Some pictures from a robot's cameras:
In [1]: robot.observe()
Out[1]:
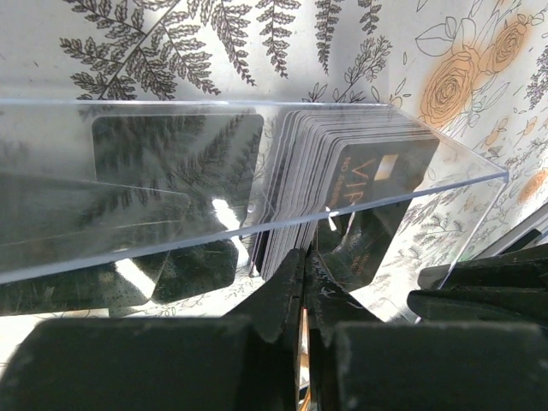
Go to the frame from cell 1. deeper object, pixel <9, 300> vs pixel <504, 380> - pixel <9, 300>
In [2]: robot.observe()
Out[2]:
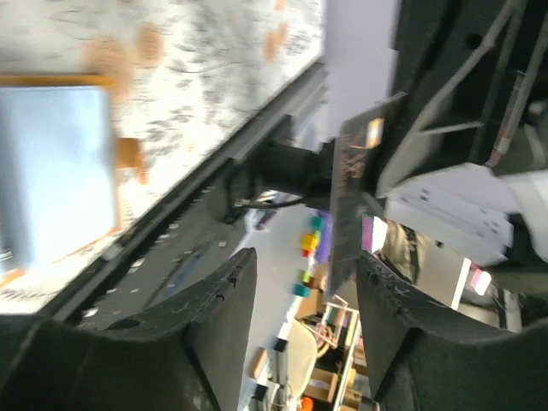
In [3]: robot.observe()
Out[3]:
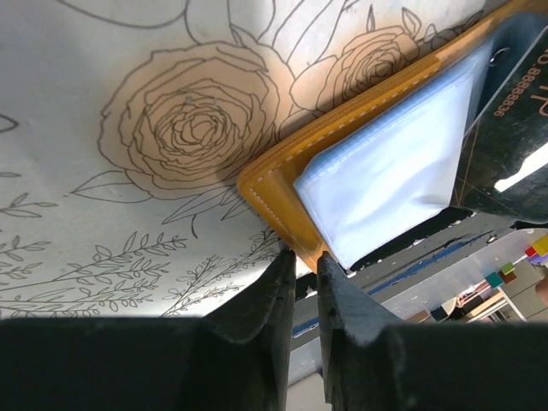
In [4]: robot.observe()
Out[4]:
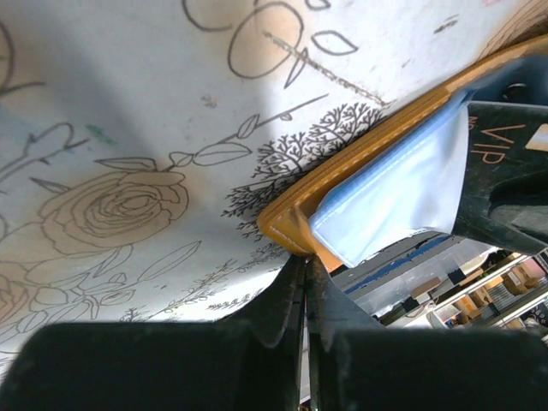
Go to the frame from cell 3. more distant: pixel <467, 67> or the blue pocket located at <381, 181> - the blue pocket located at <381, 181>
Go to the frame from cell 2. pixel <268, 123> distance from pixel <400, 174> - 14in
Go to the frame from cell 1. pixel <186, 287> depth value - 6in
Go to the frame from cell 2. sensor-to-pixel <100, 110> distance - 9in
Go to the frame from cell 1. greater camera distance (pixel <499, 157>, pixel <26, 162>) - pixel <499, 157>
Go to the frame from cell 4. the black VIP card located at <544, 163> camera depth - 4in
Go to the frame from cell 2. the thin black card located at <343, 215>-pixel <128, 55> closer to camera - the thin black card located at <343, 215>
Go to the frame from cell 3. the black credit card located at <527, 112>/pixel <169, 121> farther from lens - the black credit card located at <527, 112>
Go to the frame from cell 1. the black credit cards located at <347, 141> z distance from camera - 5in
